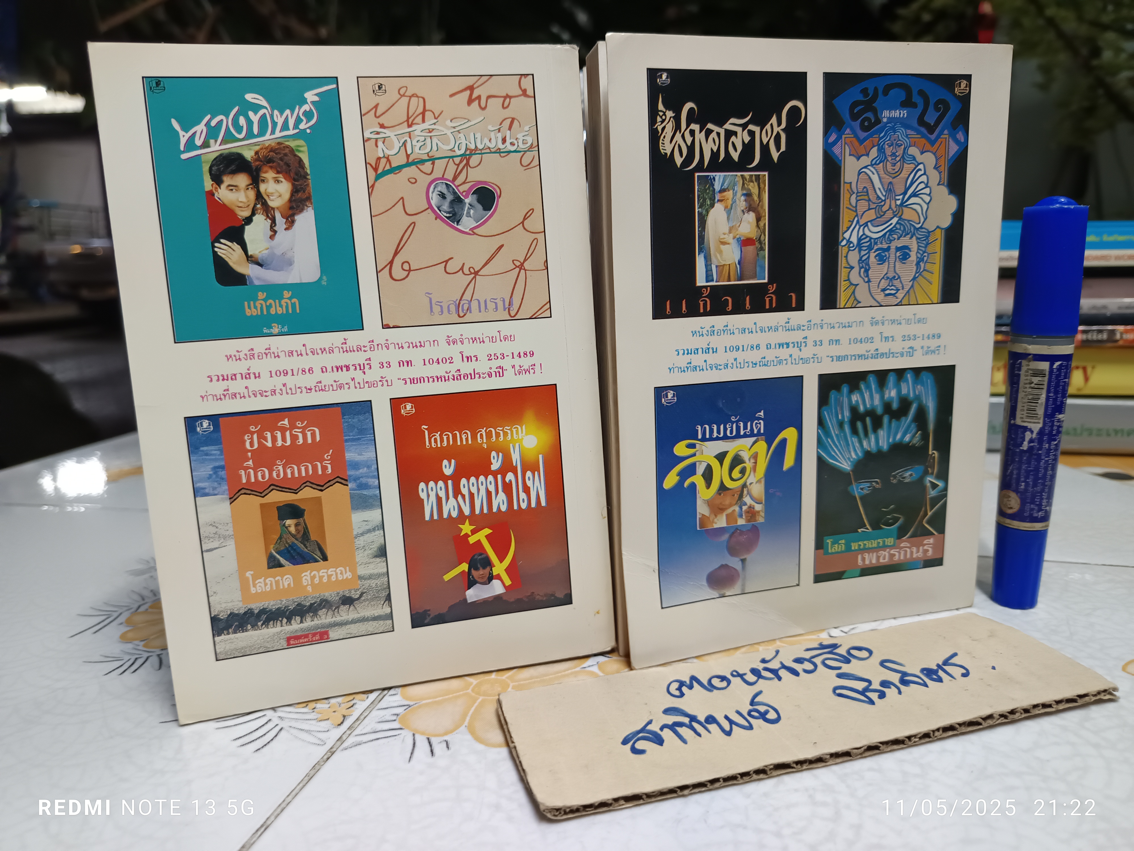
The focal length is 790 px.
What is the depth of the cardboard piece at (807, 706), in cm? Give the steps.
Edges: (521, 776), (1101, 674)
Physical span across the line of sight ≈ 16.9 cm
Span in the image = √((1101 − 521)² + (776 − 674)²) = 589 px
Distance from the camera = focal length × physical span / span in the image = 790 × 16.9 / 589 = 22.7 cm
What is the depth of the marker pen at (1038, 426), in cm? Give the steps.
Edges: (1056, 195), (1015, 608)
Physical span across the line of sight ≈ 14.0 cm
Span in the image = √((1056 − 1015)² + (608 − 195)²) = 415 px
Distance from the camera = focal length × physical span / span in the image = 790 × 14.0 / 415 = 26.7 cm
